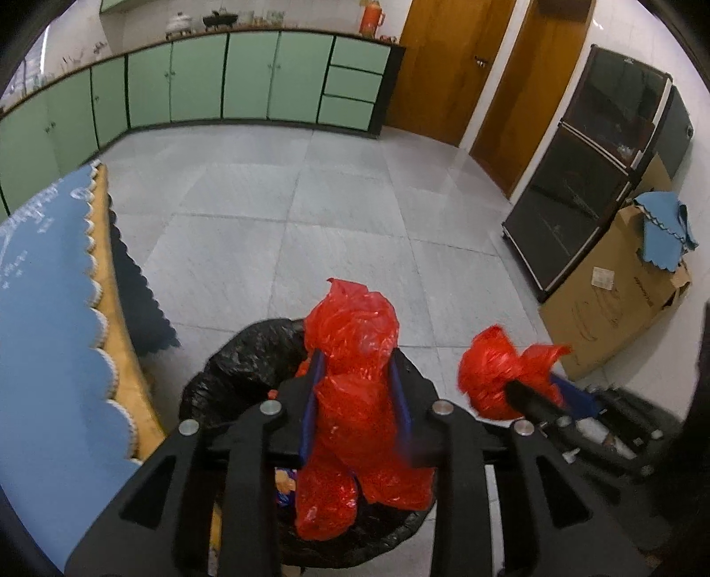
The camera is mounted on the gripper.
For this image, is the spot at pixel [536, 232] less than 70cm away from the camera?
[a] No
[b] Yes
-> a
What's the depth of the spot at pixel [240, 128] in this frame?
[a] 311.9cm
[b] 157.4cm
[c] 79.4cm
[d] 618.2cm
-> b
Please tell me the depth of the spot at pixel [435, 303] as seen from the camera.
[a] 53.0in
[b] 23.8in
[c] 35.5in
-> c
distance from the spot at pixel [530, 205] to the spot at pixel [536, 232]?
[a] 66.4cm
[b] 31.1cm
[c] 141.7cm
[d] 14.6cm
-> d
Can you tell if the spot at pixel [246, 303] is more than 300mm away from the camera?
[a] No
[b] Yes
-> b
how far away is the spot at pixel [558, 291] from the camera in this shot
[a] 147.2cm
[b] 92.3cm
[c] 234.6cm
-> b
